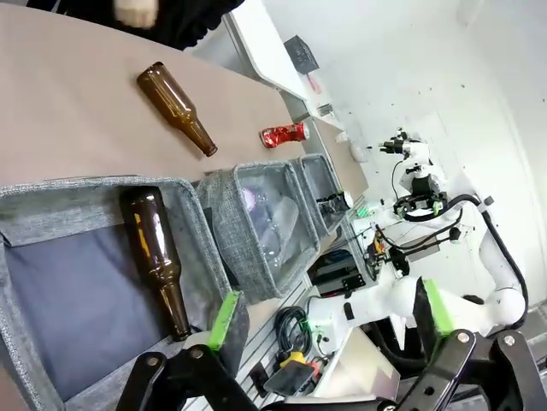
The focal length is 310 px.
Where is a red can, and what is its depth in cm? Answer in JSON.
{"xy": [284, 134], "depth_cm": 81.3}
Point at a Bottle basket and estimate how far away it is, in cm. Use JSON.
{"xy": [51, 210], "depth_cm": 26.7}
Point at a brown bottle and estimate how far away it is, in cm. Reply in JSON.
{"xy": [155, 258], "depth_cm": 34.3}
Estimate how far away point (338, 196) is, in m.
0.916
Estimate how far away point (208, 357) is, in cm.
9.3
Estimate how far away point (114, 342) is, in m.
0.292
